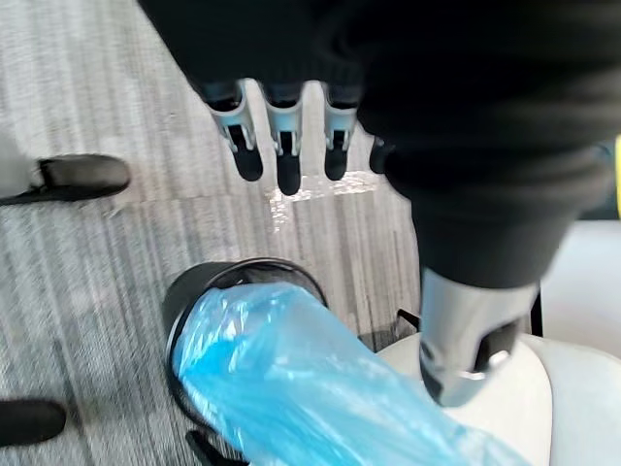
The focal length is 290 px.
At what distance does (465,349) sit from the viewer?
7.3cm

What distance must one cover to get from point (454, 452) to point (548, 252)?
178 millimetres

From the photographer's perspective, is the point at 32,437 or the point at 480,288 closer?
the point at 480,288

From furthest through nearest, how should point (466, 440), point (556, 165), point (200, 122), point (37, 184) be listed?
point (200, 122) → point (37, 184) → point (466, 440) → point (556, 165)

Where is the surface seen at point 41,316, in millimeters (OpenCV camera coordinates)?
(-412, 113, 432)

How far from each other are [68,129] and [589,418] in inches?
39.69

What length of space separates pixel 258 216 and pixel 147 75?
30.8 centimetres

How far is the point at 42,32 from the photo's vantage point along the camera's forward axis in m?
0.423

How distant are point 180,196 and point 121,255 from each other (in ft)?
0.455

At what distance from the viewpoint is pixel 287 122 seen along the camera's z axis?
0.144 m

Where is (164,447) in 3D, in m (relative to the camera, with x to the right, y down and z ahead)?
(-0.278, 0.370, 0.525)

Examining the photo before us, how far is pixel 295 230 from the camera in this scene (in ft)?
2.202

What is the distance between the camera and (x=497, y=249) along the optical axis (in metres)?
0.054

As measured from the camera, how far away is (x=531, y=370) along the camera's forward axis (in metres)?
0.534

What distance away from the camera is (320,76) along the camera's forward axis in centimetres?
6.5

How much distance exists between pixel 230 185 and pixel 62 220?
0.877ft

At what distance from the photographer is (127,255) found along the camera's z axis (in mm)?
494

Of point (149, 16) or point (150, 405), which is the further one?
point (150, 405)

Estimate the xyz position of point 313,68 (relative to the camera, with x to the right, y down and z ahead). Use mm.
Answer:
(-1, -37, 63)

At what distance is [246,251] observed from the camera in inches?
23.89

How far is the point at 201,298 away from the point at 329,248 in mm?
454

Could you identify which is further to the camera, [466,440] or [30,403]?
[30,403]

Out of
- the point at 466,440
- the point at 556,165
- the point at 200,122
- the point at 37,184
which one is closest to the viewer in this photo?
the point at 556,165
